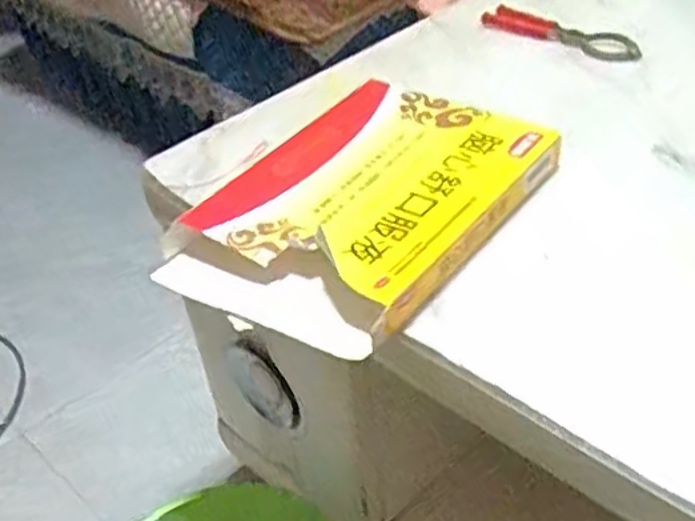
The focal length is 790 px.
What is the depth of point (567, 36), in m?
0.78
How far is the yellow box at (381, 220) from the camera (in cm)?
57.9
